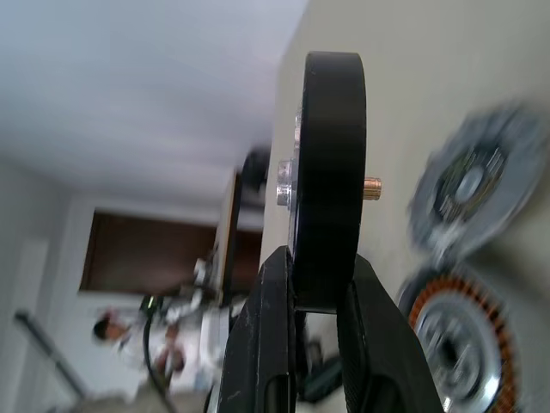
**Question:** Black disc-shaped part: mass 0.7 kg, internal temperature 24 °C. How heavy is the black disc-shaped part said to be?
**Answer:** The black disc-shaped part is listed as having a mass of 0.7 kg.

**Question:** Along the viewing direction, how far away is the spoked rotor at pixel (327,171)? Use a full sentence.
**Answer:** The estimated depth of the spoked rotor at pixel (327,171) from the camera is 0.071m.

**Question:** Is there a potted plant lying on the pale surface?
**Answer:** No, there isn't.

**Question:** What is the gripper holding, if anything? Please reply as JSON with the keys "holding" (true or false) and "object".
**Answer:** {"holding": true, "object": "black round disc-like part with a copper-coloured stub"}

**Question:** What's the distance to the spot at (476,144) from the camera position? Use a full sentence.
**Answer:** From the lens, the spot at (476,144) is about 0.175m away.

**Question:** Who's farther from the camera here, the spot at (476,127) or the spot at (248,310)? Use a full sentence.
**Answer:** Out of the spot at (476,127) and the spot at (248,310), the one further from the camera is the spot at (476,127).

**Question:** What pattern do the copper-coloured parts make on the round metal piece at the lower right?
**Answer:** A ring of repeated segments

